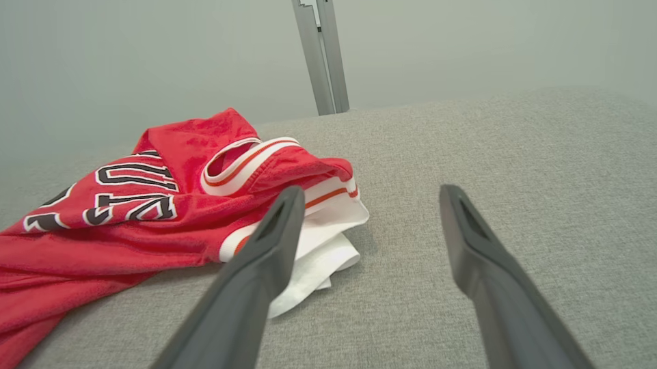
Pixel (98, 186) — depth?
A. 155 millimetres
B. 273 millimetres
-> B
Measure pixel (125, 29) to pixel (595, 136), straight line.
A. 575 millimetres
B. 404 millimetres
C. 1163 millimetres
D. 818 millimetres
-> D
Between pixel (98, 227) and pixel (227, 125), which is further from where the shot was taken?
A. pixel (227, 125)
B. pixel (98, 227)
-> A
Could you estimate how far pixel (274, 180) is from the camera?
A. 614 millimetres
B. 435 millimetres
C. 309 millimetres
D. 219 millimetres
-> D
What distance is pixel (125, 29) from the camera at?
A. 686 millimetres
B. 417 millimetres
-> A
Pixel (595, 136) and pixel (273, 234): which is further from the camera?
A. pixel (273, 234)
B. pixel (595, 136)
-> B
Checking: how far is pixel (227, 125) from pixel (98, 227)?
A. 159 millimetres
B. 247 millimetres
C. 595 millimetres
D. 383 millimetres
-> A
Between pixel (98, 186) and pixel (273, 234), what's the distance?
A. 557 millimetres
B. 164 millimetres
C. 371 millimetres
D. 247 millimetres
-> D
